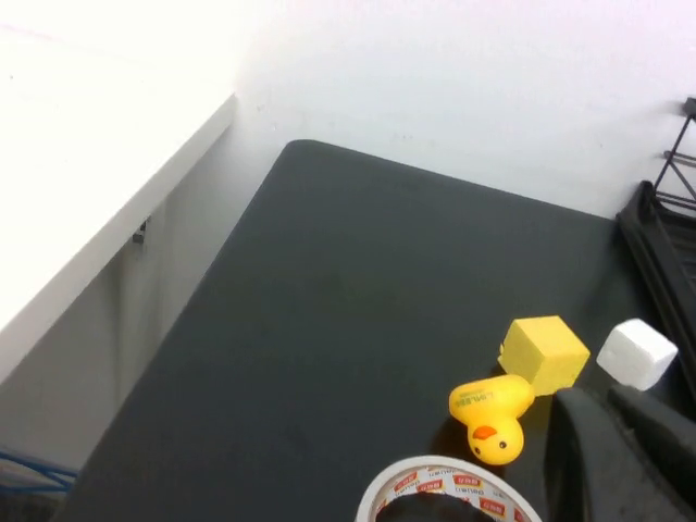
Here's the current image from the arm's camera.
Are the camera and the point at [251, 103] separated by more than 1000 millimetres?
No
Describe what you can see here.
A dark table stands against a white wall, with a white surface to the left. Towards the right of the table are a yellow cube, a white cube and a yellow toy duck, with a roll of tape at the bottom edge. Part of a black rack or tray shows on the far right, and a dark gripper part is at the lower right.
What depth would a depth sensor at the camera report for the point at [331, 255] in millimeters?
499 millimetres
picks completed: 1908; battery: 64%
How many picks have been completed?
1908 picks have been completed.
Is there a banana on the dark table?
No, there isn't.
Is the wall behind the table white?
Yes, it's white.
